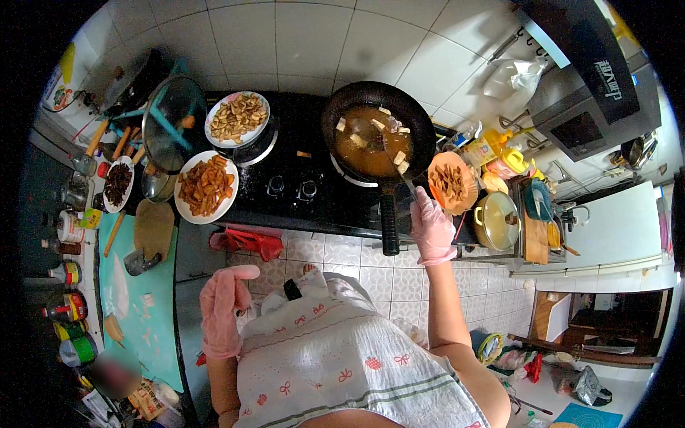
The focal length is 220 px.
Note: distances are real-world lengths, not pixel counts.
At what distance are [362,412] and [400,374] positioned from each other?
0.218 feet

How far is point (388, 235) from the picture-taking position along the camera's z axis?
436 millimetres

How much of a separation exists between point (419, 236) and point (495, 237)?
2.104 feet

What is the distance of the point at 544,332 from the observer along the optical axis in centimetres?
180.6

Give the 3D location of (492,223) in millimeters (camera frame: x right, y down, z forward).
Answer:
(593, 4, 815)

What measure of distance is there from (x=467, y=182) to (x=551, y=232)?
3.041 feet

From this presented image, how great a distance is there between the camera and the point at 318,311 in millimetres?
342

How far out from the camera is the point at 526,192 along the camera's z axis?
97.8cm

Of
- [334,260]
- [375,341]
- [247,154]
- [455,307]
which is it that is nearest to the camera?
[375,341]

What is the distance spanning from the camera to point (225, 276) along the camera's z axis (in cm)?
23.5

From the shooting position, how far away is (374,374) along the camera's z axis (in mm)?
202

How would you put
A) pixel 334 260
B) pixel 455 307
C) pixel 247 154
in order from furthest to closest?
pixel 334 260 > pixel 247 154 > pixel 455 307

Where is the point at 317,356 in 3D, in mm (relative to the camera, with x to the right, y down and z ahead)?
(-48, 172, 240)

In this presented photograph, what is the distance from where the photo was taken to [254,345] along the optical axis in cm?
26.6

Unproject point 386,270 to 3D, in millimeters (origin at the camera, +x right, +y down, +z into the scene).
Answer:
(222, 349, 1545)

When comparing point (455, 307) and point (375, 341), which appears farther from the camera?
point (455, 307)

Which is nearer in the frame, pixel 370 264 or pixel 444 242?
pixel 444 242

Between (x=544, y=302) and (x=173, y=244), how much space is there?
360.3 cm

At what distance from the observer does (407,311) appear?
4.957ft

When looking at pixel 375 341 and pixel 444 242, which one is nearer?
pixel 375 341

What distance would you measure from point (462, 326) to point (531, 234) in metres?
0.948

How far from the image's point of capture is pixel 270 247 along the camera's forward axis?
108.2 cm

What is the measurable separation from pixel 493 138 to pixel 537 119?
247 millimetres
